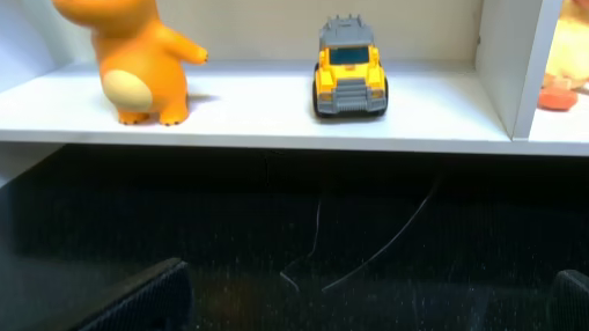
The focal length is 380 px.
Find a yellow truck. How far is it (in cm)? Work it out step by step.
Position in the image: (350, 85)
Endpoints: (315, 67), (380, 64)
Apparent size = √((380 - 315)² + (67 - 64)²) = 65 px
True size ≈ 5.5 cm
Depth = focal length × true size / apparent size = 380 × 5.5 / 65 = 32.2 cm
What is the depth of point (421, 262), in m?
0.305
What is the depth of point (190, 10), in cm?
45.0
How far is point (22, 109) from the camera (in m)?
0.372
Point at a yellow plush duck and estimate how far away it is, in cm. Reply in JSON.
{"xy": [579, 44], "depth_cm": 32.3}
